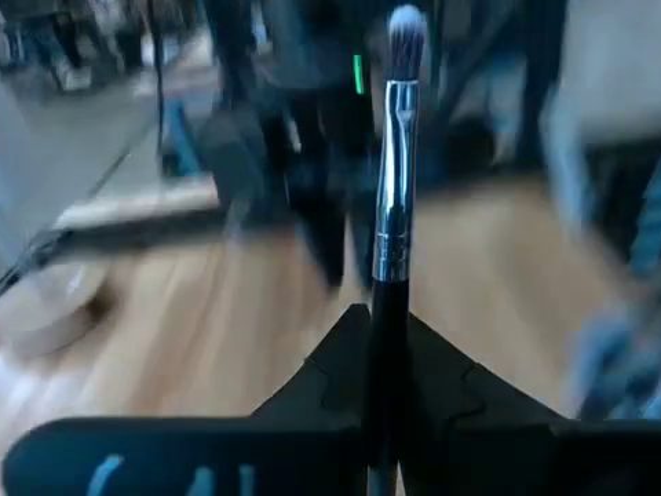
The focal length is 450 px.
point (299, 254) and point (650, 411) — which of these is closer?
point (650, 411)

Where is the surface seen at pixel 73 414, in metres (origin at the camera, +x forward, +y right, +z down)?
(0.427, -0.245, 0.158)

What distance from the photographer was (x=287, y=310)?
1.612ft

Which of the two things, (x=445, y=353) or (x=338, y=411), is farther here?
(x=445, y=353)

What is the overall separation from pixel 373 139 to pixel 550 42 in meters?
0.337

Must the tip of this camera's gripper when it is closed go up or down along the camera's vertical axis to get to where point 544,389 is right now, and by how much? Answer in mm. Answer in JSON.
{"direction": "down", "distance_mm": 94}

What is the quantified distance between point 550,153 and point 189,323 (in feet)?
1.531

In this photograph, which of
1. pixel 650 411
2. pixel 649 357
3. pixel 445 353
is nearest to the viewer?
pixel 445 353

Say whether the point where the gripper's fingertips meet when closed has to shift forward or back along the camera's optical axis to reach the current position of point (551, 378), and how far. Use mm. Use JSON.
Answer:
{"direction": "forward", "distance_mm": 252}

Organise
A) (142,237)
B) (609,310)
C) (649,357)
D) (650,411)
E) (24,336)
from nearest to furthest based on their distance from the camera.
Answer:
(650,411) → (649,357) → (609,310) → (24,336) → (142,237)

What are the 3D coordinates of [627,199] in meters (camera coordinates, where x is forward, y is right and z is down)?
(0.584, 0.398, -0.066)

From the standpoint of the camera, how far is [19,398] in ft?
1.495

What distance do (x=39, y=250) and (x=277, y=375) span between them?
47.4 centimetres

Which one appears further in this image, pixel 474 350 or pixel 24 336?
pixel 24 336

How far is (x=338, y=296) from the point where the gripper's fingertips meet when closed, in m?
0.387

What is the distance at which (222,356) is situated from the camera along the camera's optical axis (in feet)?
1.487

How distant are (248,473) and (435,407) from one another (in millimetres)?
38

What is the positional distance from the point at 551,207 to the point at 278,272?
354 mm

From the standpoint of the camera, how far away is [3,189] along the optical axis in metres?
0.420

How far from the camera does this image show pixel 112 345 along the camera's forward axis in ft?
1.632

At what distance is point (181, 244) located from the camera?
0.652 meters

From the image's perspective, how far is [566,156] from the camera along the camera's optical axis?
1.696 feet

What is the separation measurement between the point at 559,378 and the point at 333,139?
0.273m

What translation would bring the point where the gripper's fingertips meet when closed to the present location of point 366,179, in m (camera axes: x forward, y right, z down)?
(0.151, 0.008, -0.060)

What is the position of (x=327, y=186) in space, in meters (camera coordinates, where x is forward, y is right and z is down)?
(0.265, -0.002, -0.036)

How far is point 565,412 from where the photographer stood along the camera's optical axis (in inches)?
13.15

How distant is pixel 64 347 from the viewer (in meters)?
0.510
